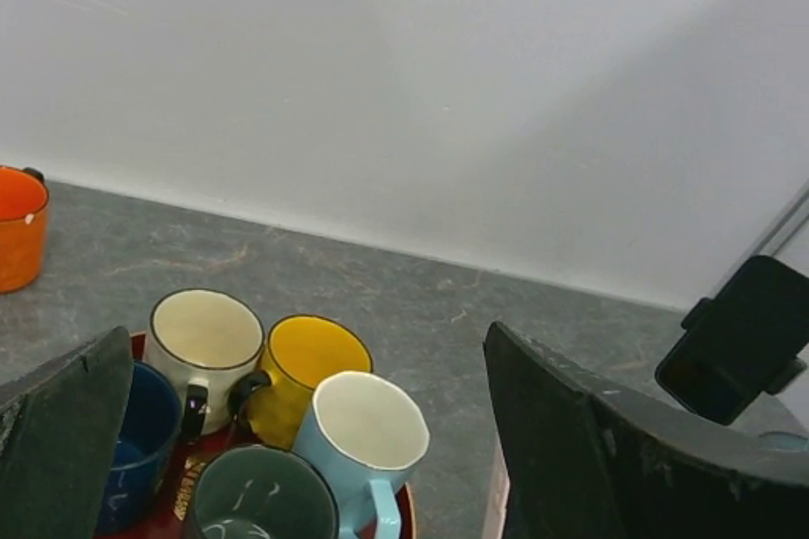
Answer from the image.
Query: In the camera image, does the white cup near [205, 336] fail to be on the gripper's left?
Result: no
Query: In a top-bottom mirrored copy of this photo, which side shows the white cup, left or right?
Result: left
